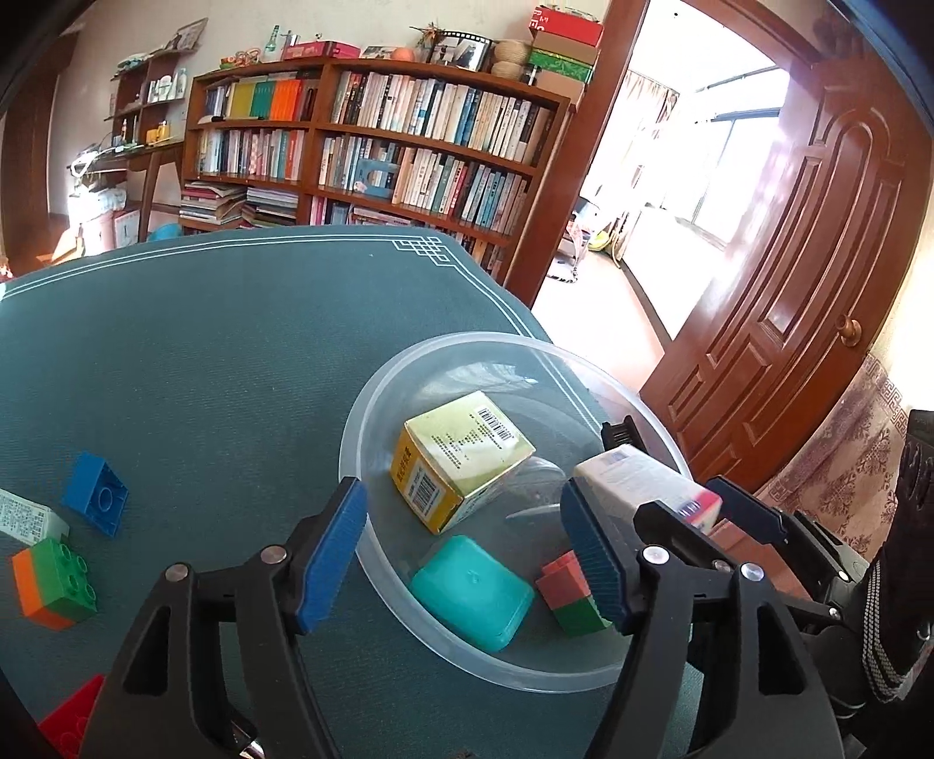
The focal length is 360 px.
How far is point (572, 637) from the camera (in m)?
0.146
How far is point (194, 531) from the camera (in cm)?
13.0
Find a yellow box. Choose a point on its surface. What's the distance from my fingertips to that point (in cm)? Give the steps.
Where the fingertips would meet: at (460, 483), depth ≈ 13.1 cm
Yellow box: at (452, 452), depth ≈ 15.3 cm
Forward = object depth − fingertip depth = 15.3 − 13.1 = 2.2 cm
Right of the fingertips ≈ -0.3 cm
Down from the fingertips ≈ -0.8 cm
Straight-line distance = √(forward² + right² + down²) = √(2.2² + (-0.3)² + (-0.8)²) = 2.4 cm
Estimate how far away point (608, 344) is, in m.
2.157
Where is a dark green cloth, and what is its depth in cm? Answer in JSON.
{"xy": [212, 365], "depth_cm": 20.3}
